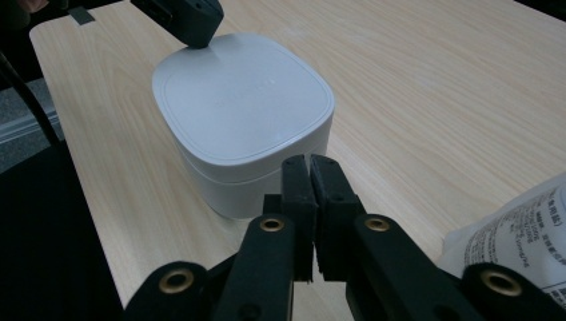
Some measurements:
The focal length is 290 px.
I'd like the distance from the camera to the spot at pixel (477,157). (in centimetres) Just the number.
25.6
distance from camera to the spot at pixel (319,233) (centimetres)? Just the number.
8.0
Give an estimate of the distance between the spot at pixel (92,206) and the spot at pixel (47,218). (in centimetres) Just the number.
5.4
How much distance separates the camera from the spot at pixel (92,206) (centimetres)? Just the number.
22.7
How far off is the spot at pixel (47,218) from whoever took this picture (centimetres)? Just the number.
24.3
